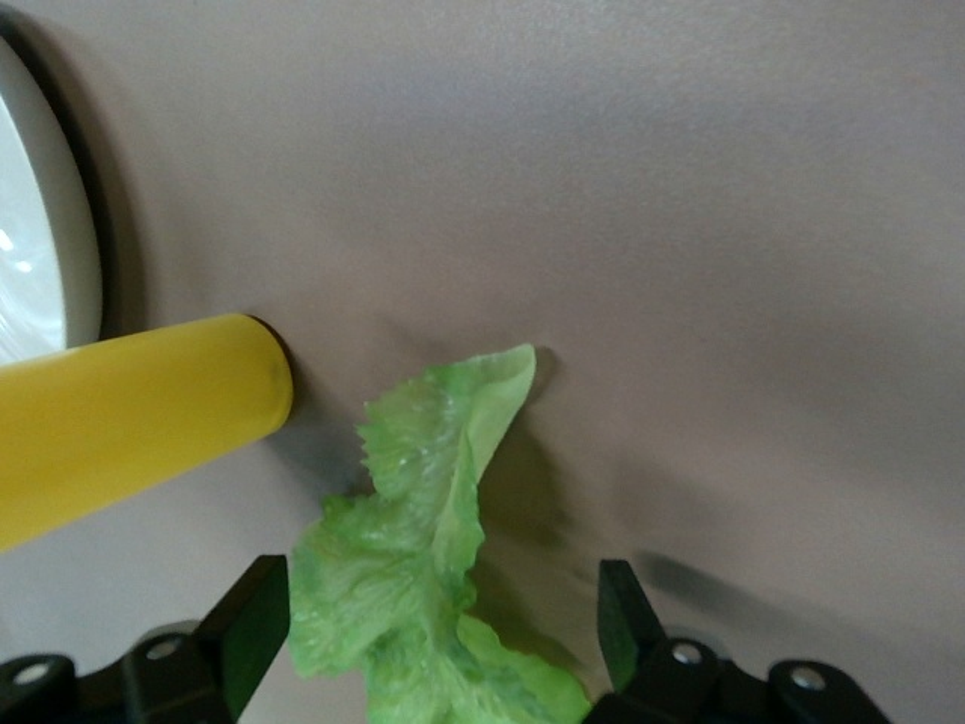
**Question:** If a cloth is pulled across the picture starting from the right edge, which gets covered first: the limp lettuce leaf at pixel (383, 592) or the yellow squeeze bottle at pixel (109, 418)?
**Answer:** the limp lettuce leaf

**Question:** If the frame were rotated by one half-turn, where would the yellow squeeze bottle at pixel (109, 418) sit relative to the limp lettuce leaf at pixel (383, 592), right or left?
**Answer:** right

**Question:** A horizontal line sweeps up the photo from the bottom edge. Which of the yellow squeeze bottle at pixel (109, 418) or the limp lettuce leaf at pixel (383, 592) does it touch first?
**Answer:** the limp lettuce leaf

